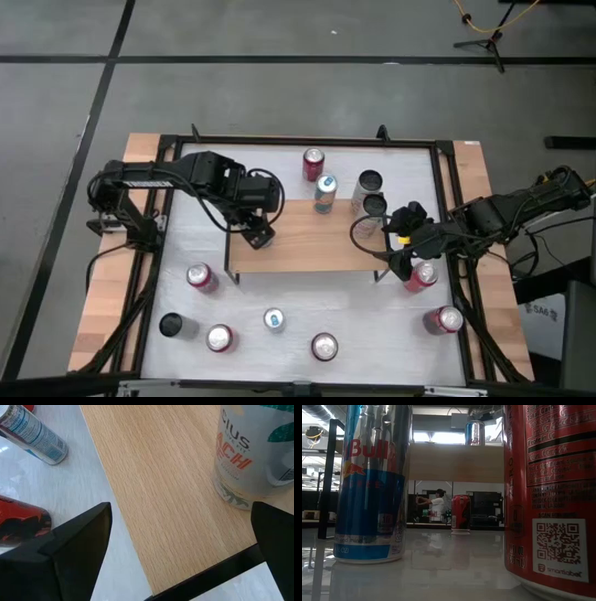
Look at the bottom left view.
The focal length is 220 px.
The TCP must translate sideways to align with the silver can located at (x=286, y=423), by 3.0 cm to the right.
